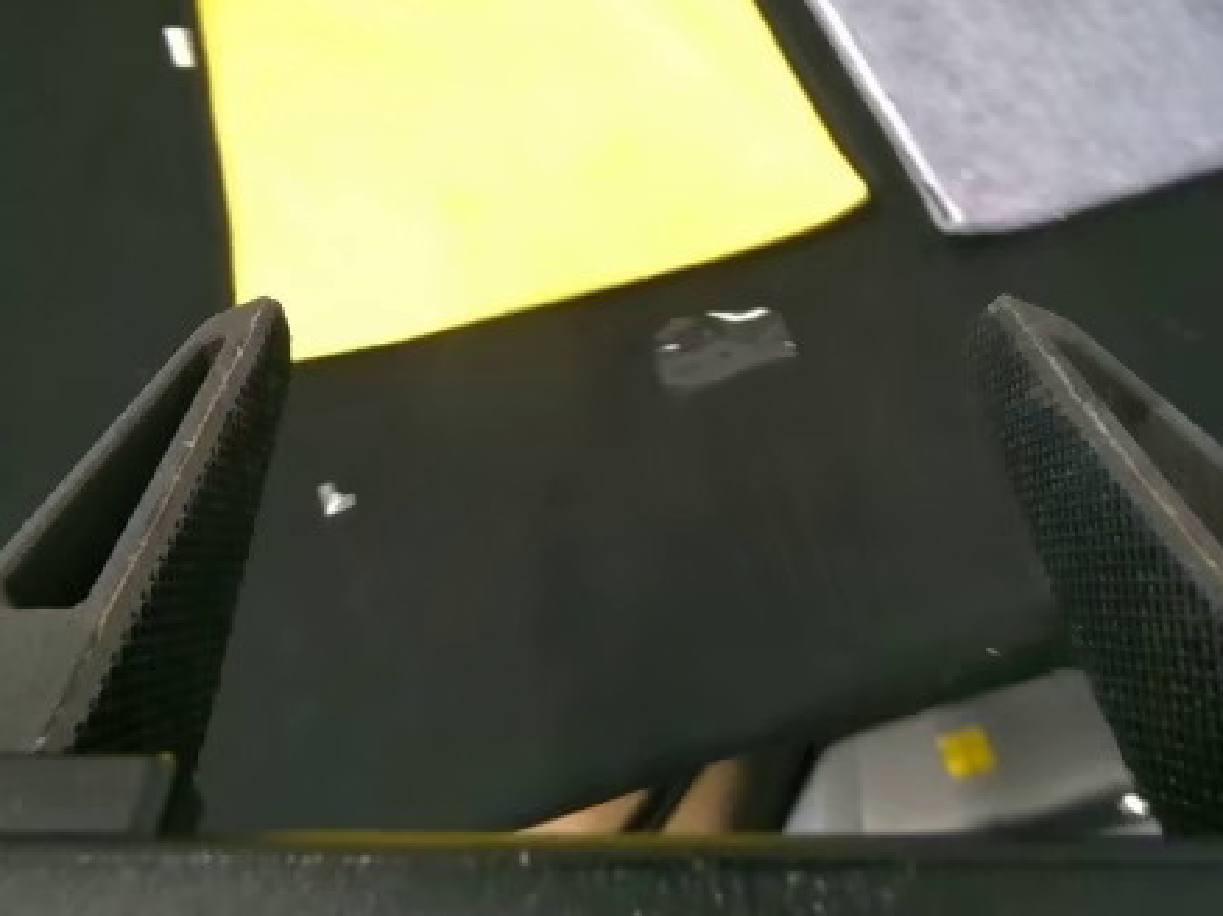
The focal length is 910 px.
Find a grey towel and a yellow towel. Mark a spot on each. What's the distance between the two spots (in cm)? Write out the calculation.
Grey towel: at (1095, 51), depth: about 44.2 cm
Yellow towel: at (517, 124), depth: about 43.7 cm
Offset in the image plane: about 28.8 cm
Depth offset = 44.2 - 43.7 = 0.5 cm
Distance = sqrt(offset in the image plane^2 + depth offset^2) = sqrt(28.8^2 + 0.5^2) = 28.8 cm
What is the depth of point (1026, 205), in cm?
40.8
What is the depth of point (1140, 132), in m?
0.423
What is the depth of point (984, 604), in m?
0.344
